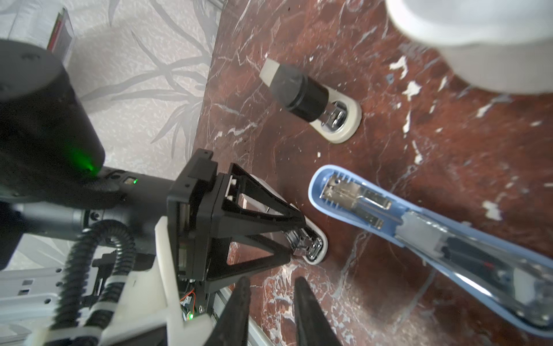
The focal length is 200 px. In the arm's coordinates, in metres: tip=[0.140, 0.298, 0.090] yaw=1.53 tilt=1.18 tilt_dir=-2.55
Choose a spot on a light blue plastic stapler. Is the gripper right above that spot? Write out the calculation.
Light blue plastic stapler: pixel (389, 215)
Spot straight below the gripper: (359, 275)
Gap right in the image ≈ 0.036 m
Gap up in the image ≈ 0.032 m
Image right, in the arm's axes = (cos(yaw), sin(yaw)) = (cos(1.53), sin(1.53)) = (0.041, 0.999)
Image up, in the arm's axes = (-sin(yaw), cos(yaw)) = (-0.999, 0.041)
Move = gap right × image right + gap up × image up = 0.036 × (0.041, 0.999) + 0.032 × (-0.999, 0.041) = (-0.030, 0.037) m
New position = tip + move = (0.140, 0.298) + (-0.030, 0.037) = (0.110, 0.335) m
Distance to move = √((-0.030)² + 0.037²) = 0.048 m
Lined up (within 0.02 m)? 0.048 ≥ 0.02, so no
